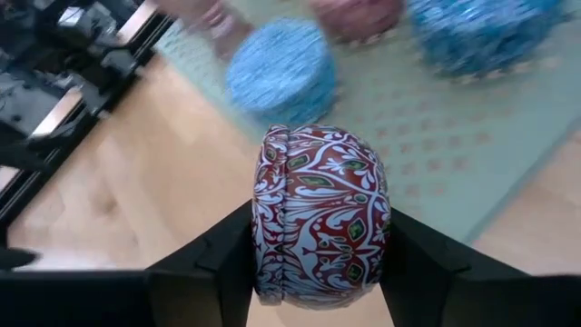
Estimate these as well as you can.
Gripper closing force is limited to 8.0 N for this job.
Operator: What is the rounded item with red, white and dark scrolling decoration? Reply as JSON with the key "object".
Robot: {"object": "rounded item with an ornate scroll pattern"}
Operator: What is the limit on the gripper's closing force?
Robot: 8.0 N
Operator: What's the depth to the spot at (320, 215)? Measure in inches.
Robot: 3.0 inches.
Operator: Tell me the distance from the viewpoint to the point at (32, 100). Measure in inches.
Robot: 103.1 inches.
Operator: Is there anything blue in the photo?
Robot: Yes, there is.
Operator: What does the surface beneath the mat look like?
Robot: It is a smooth, light tan surface that looks like wood.
